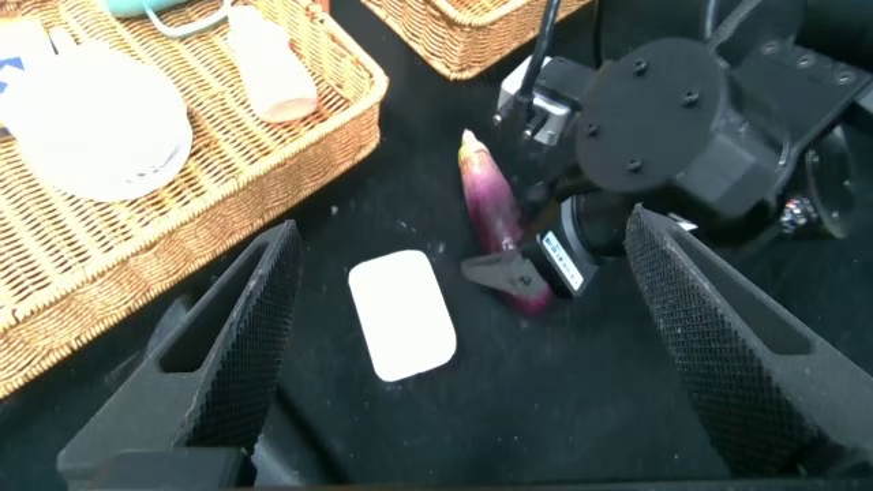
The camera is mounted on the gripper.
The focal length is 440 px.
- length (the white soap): 8.4 cm
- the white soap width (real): 6.0 cm
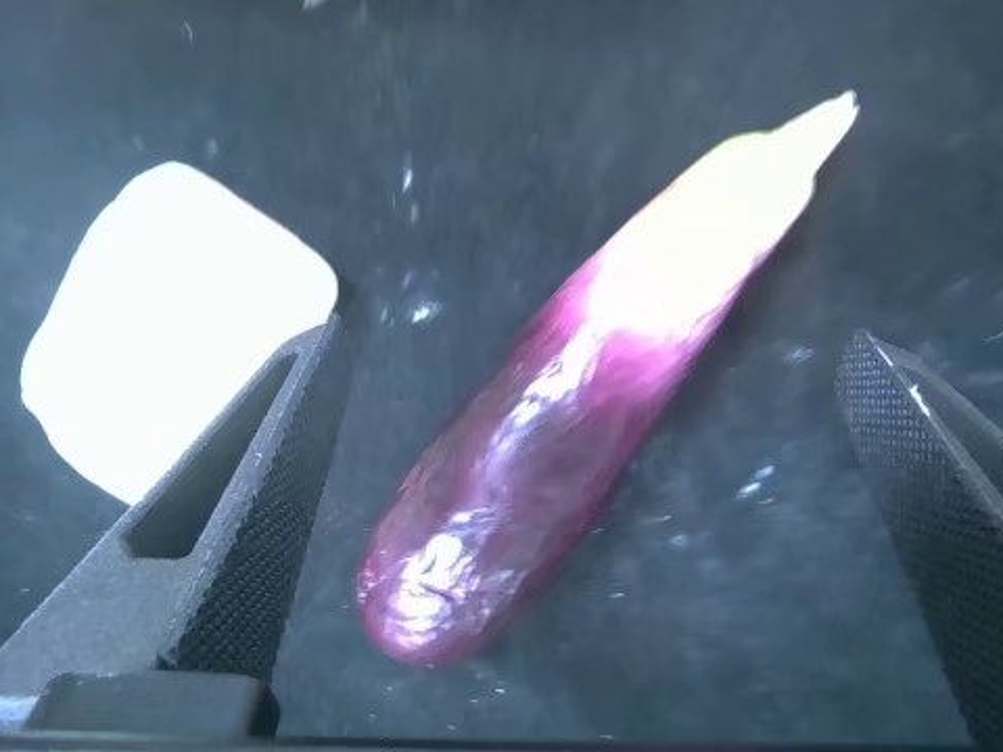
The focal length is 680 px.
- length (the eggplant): 15.8 cm
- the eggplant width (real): 3.6 cm
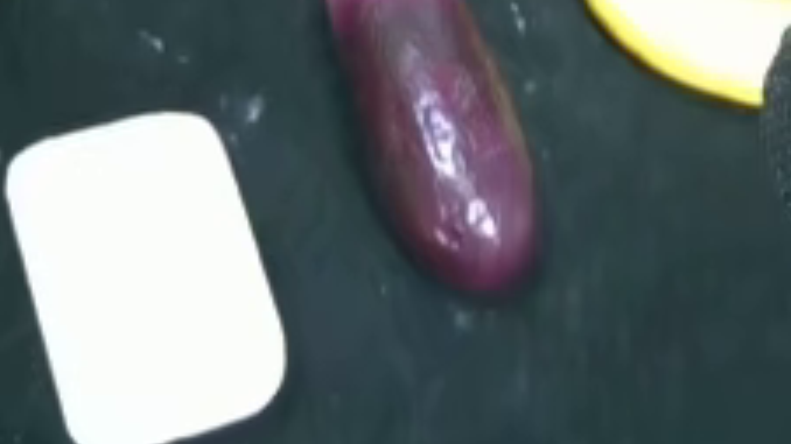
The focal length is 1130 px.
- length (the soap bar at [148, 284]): 8.5 cm
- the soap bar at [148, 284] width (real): 5.9 cm
